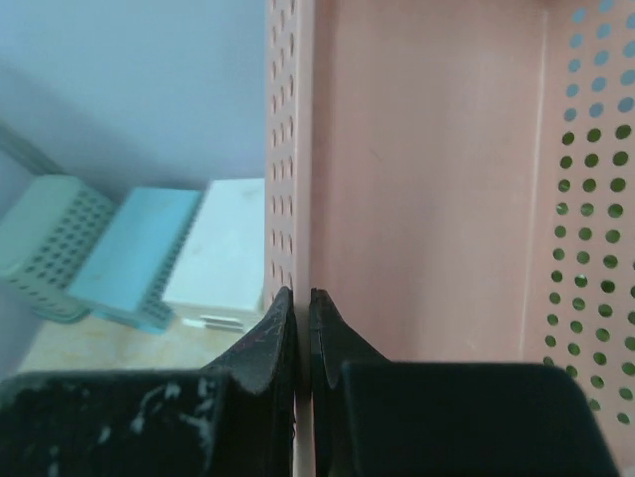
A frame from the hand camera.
**Question:** Estimate the camera's range to the pink perforated basket at (418,198). Measure in inches. Digits only.
**Answer:** 9

**Question:** How far into the scene is the spot at (632,125), counting from the camera, in inches? Digits only.
**Answer:** 8

**Question:** Kindly provide the distance between the pink perforated basket at (418,198) and the spot at (490,123). Measure in inches. Digits only.
**Answer:** 3

**Question:** Depth of the spot at (490,123) from the viewer, in inches? Digits only.
**Answer:** 10

**Question:** Please determine how far apart the spot at (299,320) and the spot at (167,247) are. Measure in inches. Digits only.
**Answer:** 27

**Question:** How far is the spot at (632,125) away from the spot at (162,199), in inches? Digits only.
**Answer:** 31

**Question:** What's the 3D distance the spot at (470,124) to the spot at (486,36), in inches? Digits only.
**Answer:** 2

